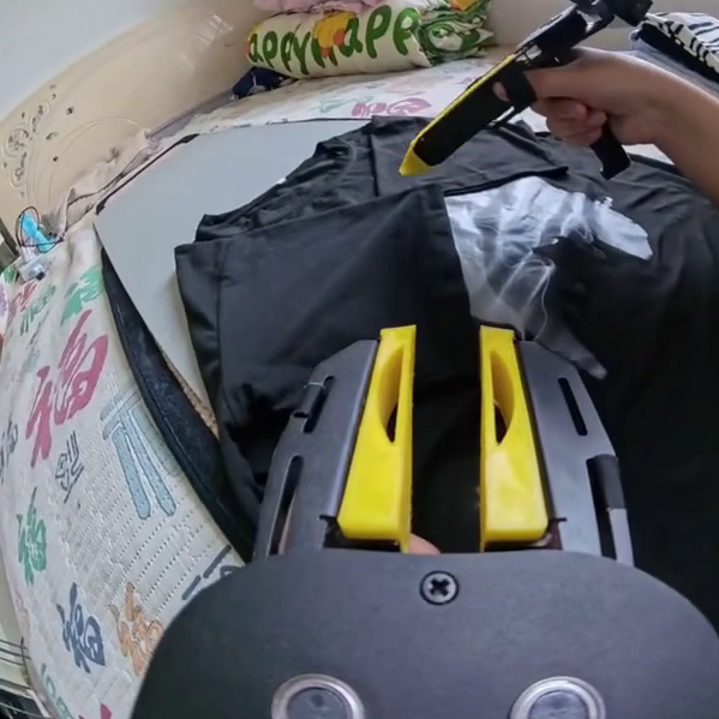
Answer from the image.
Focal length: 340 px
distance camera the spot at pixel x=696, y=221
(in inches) approx. 8.3 in
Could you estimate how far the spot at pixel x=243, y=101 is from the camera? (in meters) approx. 1.382 m
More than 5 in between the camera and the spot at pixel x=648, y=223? yes
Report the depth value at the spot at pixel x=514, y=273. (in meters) approx. 0.244 m
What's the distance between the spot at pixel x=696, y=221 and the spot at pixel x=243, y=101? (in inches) approx. 75.2 in
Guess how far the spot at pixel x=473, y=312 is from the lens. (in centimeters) approx. 23.7 cm
